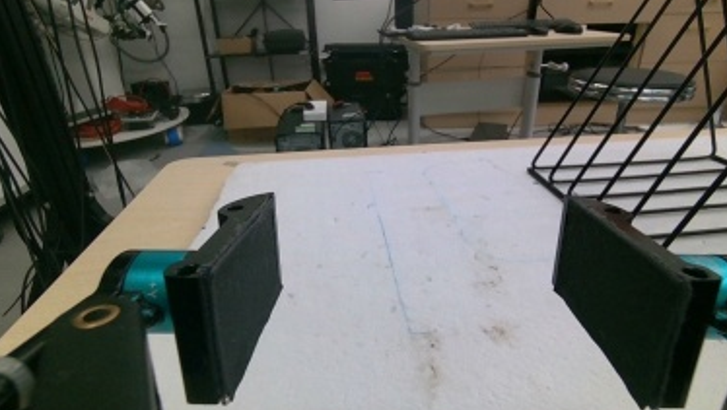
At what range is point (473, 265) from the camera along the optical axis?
0.26m

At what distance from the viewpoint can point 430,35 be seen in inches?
58.83

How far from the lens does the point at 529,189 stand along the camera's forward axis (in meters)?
0.36

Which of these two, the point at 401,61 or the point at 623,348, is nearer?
the point at 623,348

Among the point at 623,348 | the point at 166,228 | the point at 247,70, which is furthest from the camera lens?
the point at 247,70

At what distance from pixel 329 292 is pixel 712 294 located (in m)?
0.20

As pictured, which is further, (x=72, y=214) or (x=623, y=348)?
(x=72, y=214)

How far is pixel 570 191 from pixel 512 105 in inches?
69.93

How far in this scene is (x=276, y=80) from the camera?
3134mm

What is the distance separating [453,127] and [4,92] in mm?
2201

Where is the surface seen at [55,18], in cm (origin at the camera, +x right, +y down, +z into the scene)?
(-149.7, -90.8, 207.9)

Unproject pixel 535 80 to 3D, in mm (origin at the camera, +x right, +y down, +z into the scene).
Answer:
(784, -567, 1887)

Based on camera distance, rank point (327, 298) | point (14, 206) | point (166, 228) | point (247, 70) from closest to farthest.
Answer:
point (327, 298)
point (166, 228)
point (14, 206)
point (247, 70)

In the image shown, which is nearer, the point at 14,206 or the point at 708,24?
the point at 14,206

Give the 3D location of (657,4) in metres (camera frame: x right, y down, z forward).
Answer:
(1.666, -1.133, 2.303)

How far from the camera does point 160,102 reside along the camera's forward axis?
2.78 metres

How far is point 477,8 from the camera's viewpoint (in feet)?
7.80

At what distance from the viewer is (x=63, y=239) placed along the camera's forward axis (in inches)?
44.29

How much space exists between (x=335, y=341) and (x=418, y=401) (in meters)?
0.05

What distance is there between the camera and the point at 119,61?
2.85 meters

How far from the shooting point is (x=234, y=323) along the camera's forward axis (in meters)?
0.08

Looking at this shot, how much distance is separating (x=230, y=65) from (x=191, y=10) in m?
0.42

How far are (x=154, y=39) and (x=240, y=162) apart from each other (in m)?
2.96
